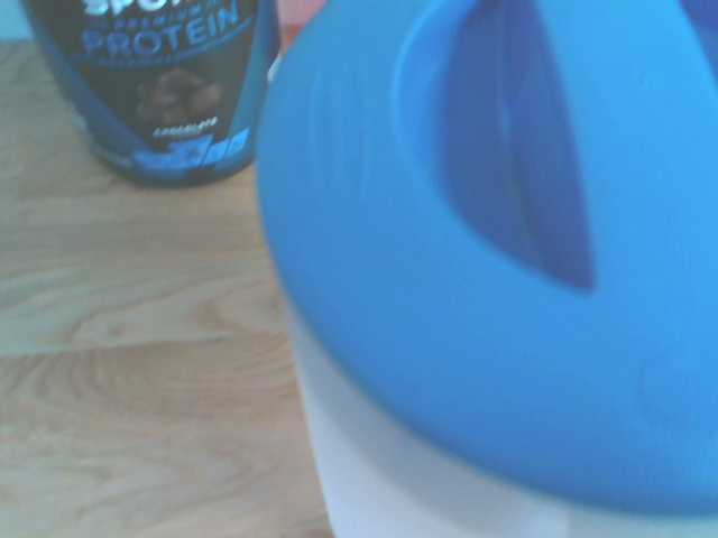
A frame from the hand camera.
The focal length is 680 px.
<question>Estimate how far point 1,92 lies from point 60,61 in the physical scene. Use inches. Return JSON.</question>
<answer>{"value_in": 5.5}</answer>
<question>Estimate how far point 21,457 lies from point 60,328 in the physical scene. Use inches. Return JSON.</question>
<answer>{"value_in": 2.7}</answer>
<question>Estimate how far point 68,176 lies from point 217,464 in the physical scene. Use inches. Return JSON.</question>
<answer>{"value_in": 8.0}</answer>
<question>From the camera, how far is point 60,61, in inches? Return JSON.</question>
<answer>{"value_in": 13.4}</answer>
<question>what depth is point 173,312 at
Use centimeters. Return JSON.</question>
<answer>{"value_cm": 36.8}</answer>
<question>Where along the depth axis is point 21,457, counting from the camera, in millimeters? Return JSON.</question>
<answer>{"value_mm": 325}</answer>
